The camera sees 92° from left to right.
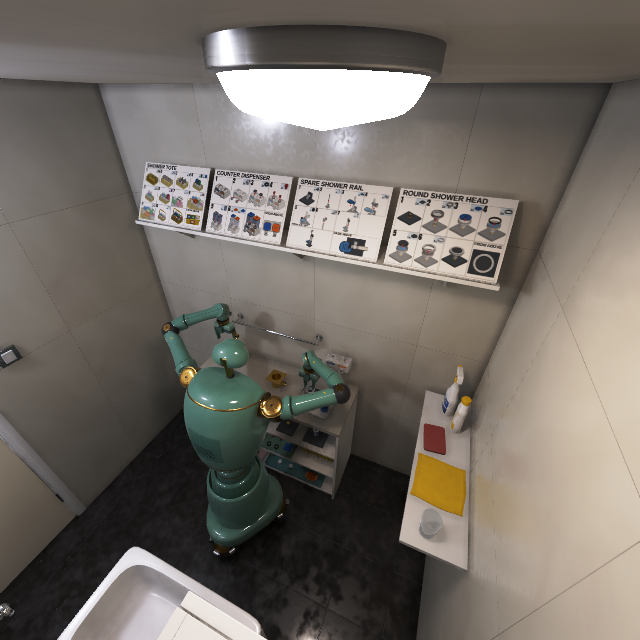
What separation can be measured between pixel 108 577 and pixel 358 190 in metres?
1.749

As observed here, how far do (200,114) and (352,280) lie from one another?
1.058 m

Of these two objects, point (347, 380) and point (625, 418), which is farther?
point (347, 380)

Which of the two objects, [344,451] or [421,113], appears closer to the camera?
[421,113]

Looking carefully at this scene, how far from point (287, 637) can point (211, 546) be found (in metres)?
0.643

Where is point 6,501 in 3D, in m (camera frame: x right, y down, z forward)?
(-1.658, 0.960, 1.641)

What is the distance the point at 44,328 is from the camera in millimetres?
1606

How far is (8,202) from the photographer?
4.464 feet

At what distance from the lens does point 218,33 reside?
312 mm

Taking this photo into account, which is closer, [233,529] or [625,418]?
[625,418]

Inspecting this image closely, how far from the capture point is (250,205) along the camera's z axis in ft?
4.779

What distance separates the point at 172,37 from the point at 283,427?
1.971m

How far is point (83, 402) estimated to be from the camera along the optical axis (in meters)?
1.897

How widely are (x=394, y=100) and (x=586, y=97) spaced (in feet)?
3.396

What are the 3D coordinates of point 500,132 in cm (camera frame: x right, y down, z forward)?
(62.1, -64.5, 106.7)

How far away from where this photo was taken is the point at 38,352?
63.24 inches

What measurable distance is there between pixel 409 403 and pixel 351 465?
2.651ft

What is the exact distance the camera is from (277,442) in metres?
2.197

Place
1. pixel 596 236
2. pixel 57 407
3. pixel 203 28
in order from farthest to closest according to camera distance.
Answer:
pixel 57 407, pixel 596 236, pixel 203 28

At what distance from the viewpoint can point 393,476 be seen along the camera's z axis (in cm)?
229.8

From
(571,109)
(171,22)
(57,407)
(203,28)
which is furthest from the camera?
(57,407)

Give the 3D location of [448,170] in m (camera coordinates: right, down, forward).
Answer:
(0.491, -0.571, 1.184)

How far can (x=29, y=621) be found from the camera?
5.369 ft
